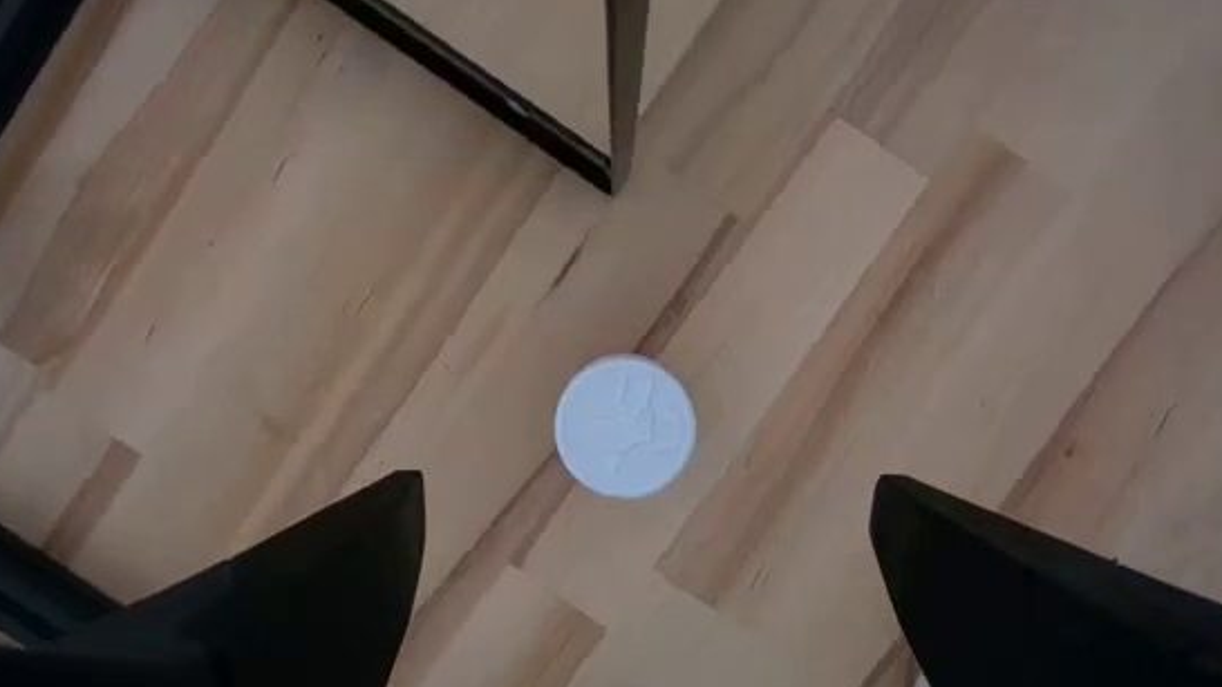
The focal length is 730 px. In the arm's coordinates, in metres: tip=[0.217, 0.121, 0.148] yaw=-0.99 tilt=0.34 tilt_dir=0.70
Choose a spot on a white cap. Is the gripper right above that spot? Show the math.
White cap: pixel (625, 421)
Going straight down, the gripper lands at: (649, 456)
Offset right in the picture ≈ -0.007 m
Offset up in the picture ≈ 0.009 m
Picture right, in the arm's axes = (cos(yaw), sin(yaw)) = (cos(-0.99), sin(-0.99)) = (0.549, -0.836)
Picture up, in the arm's axes = (-sin(yaw), cos(yaw)) = (0.836, 0.549)
Move = offset right × picture right + offset up × picture up = -0.007 × (0.549, -0.836) + 0.009 × (0.836, 0.549) = (0.004, 0.011) m
Target = tip + move = (0.217, 0.121) + (0.004, 0.011) = (0.221, 0.132) m
Distance to move = √(0.004² + 0.011²) = 0.012 m
Lined up (within 0.02 m)? 0.012 < 0.02, so yes
